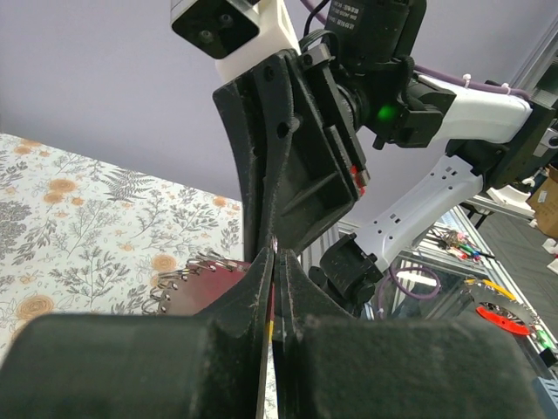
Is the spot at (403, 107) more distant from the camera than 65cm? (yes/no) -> no
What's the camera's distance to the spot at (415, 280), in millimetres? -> approx. 755mm
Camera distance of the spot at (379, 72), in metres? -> approx. 0.276m
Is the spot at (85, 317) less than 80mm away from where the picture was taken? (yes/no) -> yes
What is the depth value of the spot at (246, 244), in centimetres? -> approx. 18.2cm
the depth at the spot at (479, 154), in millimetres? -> approx. 465mm
